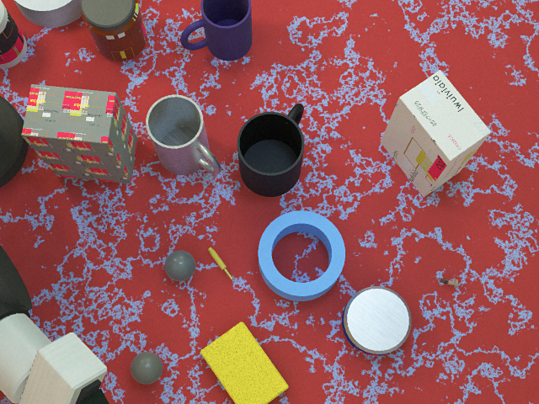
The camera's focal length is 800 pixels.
Give me the depth of the point at (225, 48). (in inches)
Answer: 42.6 in
Roughly how far is the point at (136, 29) from the mug at (222, 37) in the actual scene (inches)?
Answer: 4.6 in
How much distance lies between the can at (376, 321) and the point at (196, 143), point to point (inches)?
Answer: 12.4 in
Distance of the ball at (146, 368) from camera < 57 in? (yes/no)
Answer: Yes
What's the z-distance of the point at (258, 184) from the camera (inches)?
Answer: 40.3 in
